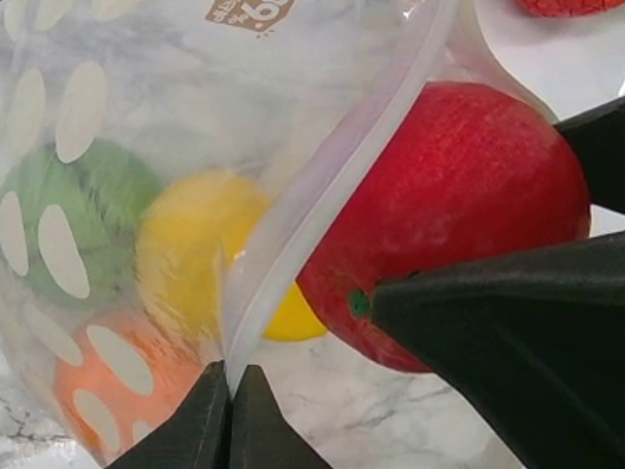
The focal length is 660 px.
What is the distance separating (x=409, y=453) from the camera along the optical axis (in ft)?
1.255

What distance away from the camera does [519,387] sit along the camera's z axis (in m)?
0.126

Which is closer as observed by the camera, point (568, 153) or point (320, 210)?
point (320, 210)

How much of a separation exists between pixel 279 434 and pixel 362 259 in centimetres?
6.7

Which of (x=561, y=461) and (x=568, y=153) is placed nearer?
(x=561, y=461)

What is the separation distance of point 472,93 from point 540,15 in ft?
0.863

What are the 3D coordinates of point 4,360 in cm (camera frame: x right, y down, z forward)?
(-16.7, 6.8, 34.1)

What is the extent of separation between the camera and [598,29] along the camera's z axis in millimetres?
398

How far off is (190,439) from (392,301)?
60 millimetres

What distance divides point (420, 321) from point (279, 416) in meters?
0.043

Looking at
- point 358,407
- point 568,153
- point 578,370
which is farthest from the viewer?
point 358,407

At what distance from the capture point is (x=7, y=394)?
34.3cm

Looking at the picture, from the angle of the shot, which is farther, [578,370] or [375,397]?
[375,397]

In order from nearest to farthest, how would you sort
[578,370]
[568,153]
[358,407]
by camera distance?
[578,370], [568,153], [358,407]

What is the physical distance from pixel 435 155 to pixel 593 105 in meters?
0.285

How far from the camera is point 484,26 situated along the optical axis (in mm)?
386

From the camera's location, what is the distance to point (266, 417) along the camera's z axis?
10.5 cm

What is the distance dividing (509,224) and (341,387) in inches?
9.63

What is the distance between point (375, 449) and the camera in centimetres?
37.9

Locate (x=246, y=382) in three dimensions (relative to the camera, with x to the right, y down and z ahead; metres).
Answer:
(-0.013, 0.029, 0.126)

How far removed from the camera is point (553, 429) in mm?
125

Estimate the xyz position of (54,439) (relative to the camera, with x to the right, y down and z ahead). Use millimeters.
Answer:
(-143, 113, 347)

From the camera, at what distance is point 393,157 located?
15.3 centimetres
